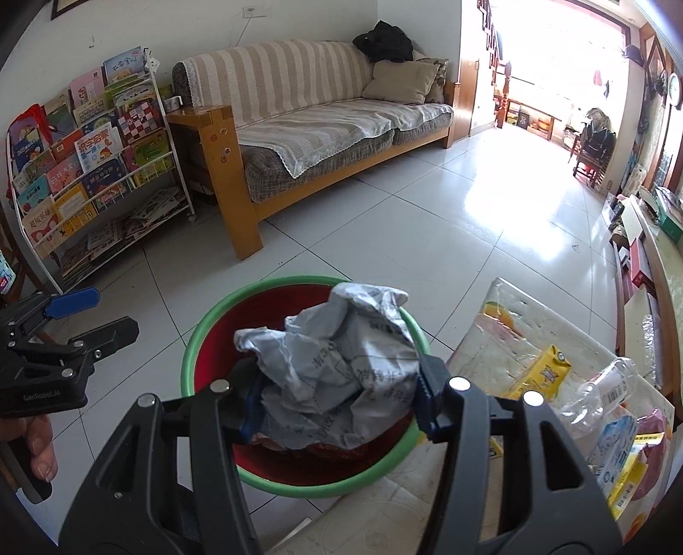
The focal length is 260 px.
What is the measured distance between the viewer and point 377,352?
8.4 cm

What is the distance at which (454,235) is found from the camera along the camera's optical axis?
1.09 metres

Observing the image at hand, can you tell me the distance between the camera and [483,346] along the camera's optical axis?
261 mm

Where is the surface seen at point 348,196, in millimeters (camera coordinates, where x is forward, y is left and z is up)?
(1318, -45, 368)

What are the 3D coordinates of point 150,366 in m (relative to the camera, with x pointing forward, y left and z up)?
(0.662, 0.631, -0.329)

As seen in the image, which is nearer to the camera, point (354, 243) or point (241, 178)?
point (241, 178)

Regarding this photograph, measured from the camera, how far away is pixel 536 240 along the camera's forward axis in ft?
3.56

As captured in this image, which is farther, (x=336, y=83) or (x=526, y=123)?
(x=526, y=123)

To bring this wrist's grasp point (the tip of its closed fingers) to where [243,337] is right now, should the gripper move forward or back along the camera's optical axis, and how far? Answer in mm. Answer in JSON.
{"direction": "back", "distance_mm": 41}

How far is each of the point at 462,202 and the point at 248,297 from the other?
1333mm

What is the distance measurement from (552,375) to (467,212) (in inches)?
47.99

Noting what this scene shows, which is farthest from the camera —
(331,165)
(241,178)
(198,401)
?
(331,165)

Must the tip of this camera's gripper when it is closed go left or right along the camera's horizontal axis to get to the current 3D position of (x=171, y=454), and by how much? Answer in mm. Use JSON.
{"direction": "left", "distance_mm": 53}

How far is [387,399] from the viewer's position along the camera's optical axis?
80mm

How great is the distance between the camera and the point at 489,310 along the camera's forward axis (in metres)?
0.30

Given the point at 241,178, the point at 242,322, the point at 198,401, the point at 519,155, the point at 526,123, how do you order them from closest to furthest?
1. the point at 198,401
2. the point at 242,322
3. the point at 241,178
4. the point at 519,155
5. the point at 526,123

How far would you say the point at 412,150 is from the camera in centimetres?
180.7

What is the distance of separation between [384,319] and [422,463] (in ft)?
0.63

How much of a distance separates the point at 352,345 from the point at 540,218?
1.69 metres

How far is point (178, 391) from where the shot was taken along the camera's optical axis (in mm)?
615

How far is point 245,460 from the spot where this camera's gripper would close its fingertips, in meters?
0.17

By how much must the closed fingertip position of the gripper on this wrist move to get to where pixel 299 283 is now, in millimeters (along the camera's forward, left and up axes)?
(180, 49, 18)

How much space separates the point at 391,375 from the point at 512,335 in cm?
27.7

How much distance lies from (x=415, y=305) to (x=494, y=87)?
314.6cm

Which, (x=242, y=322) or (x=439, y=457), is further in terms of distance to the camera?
(x=242, y=322)

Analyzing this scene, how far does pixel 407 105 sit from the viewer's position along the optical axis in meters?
1.46

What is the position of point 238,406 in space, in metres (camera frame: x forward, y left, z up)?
(0.070, 0.032, -0.044)
